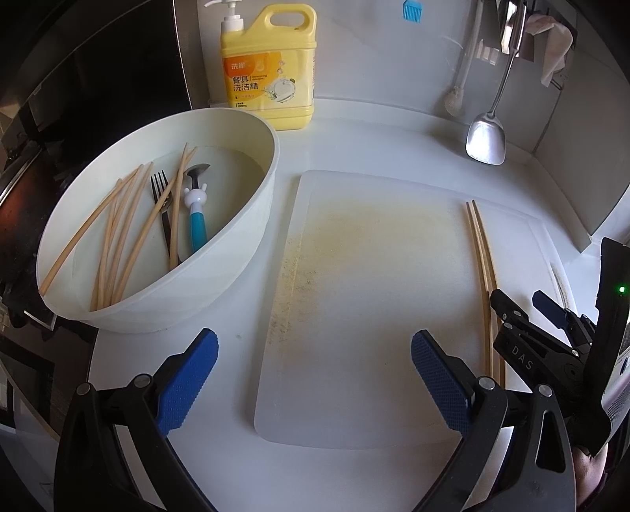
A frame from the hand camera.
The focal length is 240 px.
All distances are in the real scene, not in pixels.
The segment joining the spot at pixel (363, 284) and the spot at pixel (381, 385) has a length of 80 millimetres.
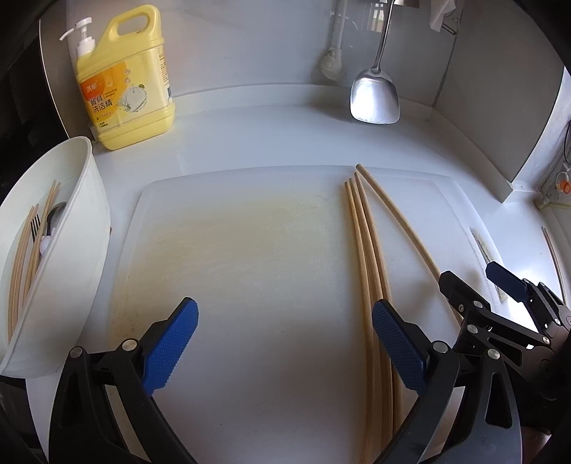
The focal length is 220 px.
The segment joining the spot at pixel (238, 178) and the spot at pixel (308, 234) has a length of 87 millimetres.
